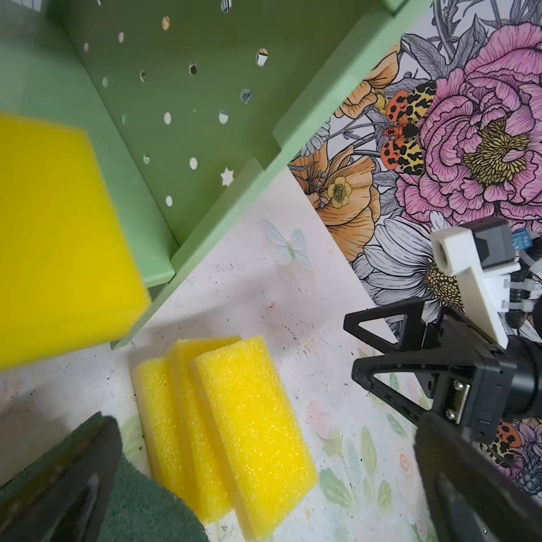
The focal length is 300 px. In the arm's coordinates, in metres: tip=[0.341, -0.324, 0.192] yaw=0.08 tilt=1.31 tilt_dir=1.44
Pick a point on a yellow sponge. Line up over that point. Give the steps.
Yellow sponge: at (255, 432)
Going straight down, the gripper lands at: (119, 500)
Error right in the picture ≈ 0.078 m
Error up in the picture ≈ 0.043 m
Picture right, in the arm's axes = (cos(yaw), sin(yaw)) = (cos(0.08), sin(0.08)) = (0.997, 0.080)
Picture up, in the arm's axes = (-sin(yaw), cos(yaw)) = (-0.080, 0.997)
Move = error right × picture right + error up × picture up = 0.078 × (0.997, 0.080) + 0.043 × (-0.080, 0.997) = (0.074, 0.049) m
New position = tip + move = (0.341, -0.324) + (0.074, 0.049) = (0.415, -0.275) m
Distance to move = √(0.074² + 0.049²) = 0.089 m
Lined up before moving (within 0.02 m)? 0.089 ≥ 0.02, so no
